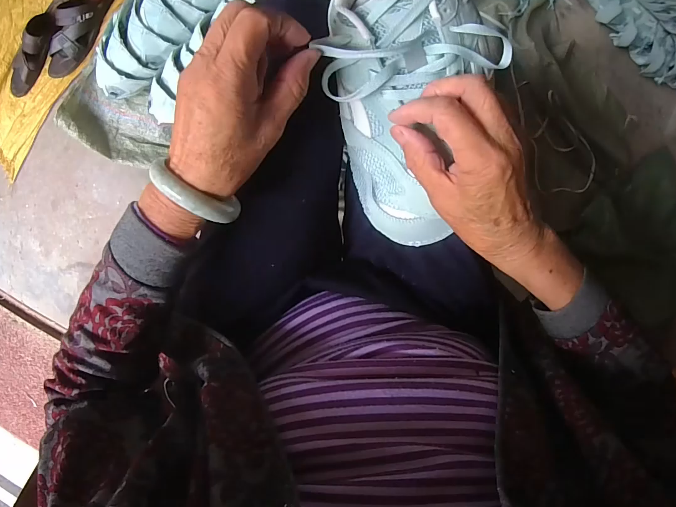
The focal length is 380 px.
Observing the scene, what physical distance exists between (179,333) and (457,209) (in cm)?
26.3

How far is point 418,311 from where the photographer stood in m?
0.331

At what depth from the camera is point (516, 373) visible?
25.3cm

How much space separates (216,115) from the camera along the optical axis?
198mm

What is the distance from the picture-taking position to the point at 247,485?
6.64 inches

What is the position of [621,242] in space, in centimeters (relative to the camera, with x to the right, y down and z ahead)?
(65.1, -4.1, 70.9)

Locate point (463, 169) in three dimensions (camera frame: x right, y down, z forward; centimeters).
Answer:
(7.6, -5.3, 22.1)

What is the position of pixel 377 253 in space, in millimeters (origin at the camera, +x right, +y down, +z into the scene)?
(36, 0, 350)

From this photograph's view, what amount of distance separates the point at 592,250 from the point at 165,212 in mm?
851

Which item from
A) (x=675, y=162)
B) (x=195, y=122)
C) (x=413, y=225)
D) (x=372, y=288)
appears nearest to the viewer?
(x=195, y=122)

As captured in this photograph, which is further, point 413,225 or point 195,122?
point 413,225

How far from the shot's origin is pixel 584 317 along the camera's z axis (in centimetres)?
24.6

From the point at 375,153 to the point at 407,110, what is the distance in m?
0.065

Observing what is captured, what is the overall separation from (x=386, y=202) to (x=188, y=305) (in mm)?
196

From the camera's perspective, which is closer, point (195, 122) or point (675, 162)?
point (195, 122)

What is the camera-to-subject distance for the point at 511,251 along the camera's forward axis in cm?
24.8

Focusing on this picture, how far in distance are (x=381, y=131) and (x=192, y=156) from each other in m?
0.140

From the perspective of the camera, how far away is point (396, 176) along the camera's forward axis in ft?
0.943

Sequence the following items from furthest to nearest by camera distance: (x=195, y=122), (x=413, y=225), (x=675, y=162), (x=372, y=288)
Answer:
(x=675, y=162), (x=372, y=288), (x=413, y=225), (x=195, y=122)

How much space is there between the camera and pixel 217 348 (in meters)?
0.296

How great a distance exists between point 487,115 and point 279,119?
130 mm

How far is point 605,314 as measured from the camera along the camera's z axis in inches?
9.63
